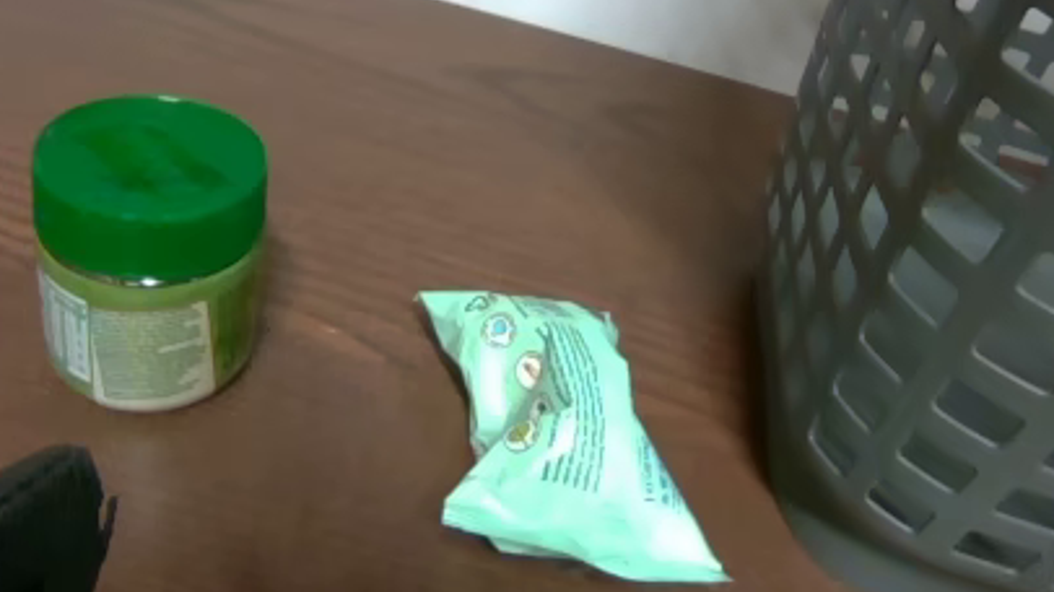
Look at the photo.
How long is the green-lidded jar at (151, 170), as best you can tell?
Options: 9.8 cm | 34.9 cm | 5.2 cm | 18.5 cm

9.8 cm

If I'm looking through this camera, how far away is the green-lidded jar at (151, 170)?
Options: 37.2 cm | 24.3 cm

24.3 cm

